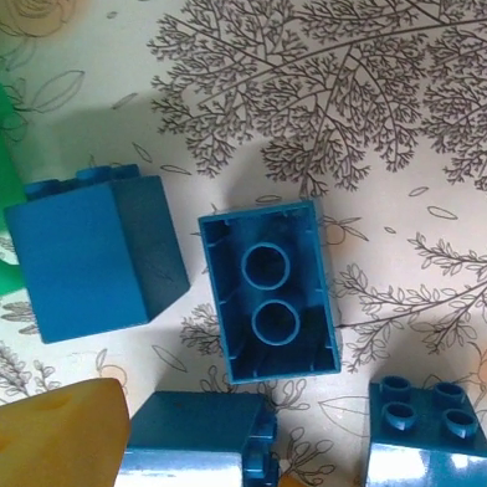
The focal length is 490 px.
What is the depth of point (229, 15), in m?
0.145
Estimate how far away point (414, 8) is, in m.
0.140
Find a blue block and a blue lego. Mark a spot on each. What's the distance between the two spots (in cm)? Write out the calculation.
Blue block: pixel (93, 234), depth ≈ 12.4 cm
Blue lego: pixel (430, 456), depth ≈ 12.3 cm
Offset across the image ≈ 10.3 cm
Depth offset = 12.4 − 12.3 = 0.1 cm
Distance = √(offset across the image² + depth offset²) = √(10.3² + 0.1²) = 10.3 cm
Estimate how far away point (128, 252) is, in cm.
12.4
